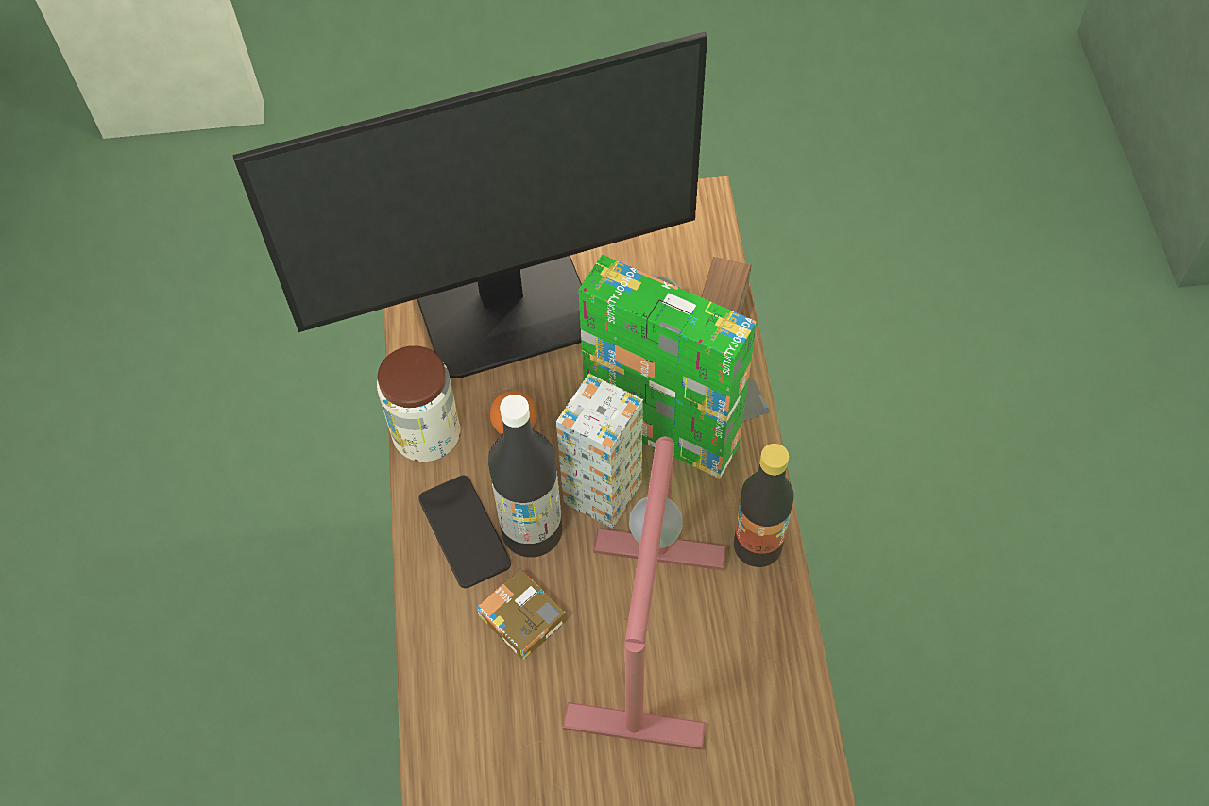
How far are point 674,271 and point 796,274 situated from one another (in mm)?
885

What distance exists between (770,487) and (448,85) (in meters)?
1.763

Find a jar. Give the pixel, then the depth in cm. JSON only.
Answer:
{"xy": [418, 403], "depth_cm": 163.5}

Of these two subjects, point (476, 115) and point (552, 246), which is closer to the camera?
point (476, 115)

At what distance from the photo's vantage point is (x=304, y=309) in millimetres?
1719

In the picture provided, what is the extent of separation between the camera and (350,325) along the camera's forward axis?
106.01 inches

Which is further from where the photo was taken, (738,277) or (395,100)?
(395,100)

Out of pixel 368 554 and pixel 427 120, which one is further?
pixel 368 554

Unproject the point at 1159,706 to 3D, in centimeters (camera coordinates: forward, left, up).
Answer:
(228.0, -92.0, -50.3)

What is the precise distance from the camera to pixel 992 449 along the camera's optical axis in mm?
2530

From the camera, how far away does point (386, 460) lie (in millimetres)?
2539

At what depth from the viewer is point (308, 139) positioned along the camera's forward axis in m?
1.481

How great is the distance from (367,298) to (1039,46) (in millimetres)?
1924

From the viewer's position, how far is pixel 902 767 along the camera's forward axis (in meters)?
2.235

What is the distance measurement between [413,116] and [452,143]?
7.0 cm

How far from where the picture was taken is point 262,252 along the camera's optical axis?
2.786 meters

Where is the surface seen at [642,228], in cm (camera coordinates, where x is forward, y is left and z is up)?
(181.4, -5.0, 23.0)

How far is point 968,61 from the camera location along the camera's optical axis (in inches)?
118.94
